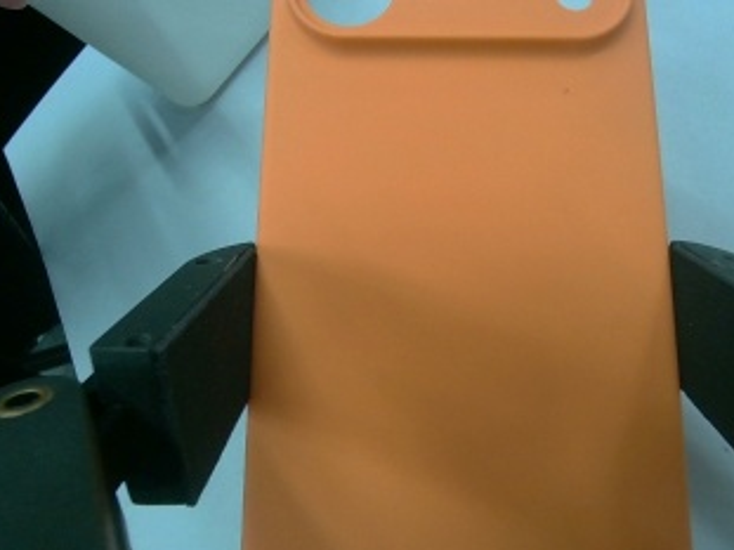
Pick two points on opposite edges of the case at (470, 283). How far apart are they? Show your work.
Real size ≈ 7.1 cm
Edge pixels: (258, 283), (666, 283)
Size in the image = 666 − 258 = 408 px
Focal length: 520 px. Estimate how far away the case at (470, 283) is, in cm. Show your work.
Depth = focal length × real size / size in the image = 520 × 7.1 / 408 = 9.0 cm
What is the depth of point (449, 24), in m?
0.095
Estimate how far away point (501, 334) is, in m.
0.089
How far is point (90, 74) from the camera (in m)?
0.414
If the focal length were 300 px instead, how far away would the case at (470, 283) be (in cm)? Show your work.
Depth = focal length × real size / size in the image = 300 × 7.1 / 408 = 5.2 cm
